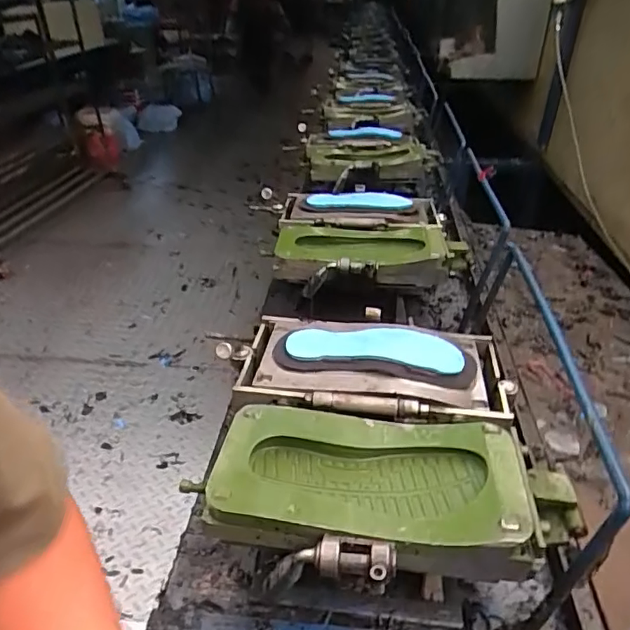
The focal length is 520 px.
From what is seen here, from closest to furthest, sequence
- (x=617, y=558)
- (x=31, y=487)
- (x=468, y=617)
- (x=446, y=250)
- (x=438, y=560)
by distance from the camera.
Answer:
(x=31, y=487) < (x=438, y=560) < (x=468, y=617) < (x=617, y=558) < (x=446, y=250)

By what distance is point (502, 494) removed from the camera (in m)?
0.548

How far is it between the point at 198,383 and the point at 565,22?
206.5cm

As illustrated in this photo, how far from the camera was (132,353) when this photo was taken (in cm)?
217.4

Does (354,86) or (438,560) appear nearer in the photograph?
(438,560)

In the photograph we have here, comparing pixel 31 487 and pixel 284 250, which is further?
pixel 284 250

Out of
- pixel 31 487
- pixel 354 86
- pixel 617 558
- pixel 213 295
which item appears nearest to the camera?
pixel 31 487

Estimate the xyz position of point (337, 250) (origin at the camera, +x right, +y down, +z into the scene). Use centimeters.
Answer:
(4.9, -14.4, 115.8)

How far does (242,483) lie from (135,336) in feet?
5.945

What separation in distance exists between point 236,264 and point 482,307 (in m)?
2.003

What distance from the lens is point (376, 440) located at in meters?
0.649

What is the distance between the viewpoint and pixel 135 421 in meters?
1.848

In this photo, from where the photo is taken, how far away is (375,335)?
0.786 meters

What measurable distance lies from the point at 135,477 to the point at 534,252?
1440 millimetres

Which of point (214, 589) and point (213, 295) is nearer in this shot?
point (214, 589)

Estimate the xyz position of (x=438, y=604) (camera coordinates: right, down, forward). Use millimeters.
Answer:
(148, 349, 630)

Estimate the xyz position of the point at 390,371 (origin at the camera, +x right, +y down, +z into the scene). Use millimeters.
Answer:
(106, 79, 734)

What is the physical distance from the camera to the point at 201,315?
250.1 centimetres

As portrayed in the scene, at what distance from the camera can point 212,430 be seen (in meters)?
1.820

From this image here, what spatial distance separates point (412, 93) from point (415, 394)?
1.739 m

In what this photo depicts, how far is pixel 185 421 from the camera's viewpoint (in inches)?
72.72

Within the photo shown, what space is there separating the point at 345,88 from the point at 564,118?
108.2 cm

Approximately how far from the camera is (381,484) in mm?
623
